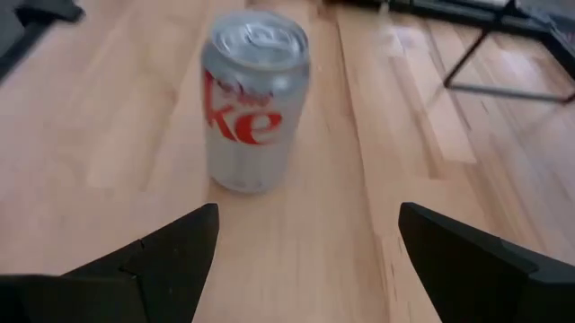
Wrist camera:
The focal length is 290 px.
Question: How far must you still advance to be level with the can at pixel (254,99)?
Answer: 6.2 centimeters

Question: Gripper needs to go left or right to reach the can at pixel (254,99)?
Answer: left

Question: In the gripper's camera frame: up or down to point at the can at pixel (254,99)?
Answer: up

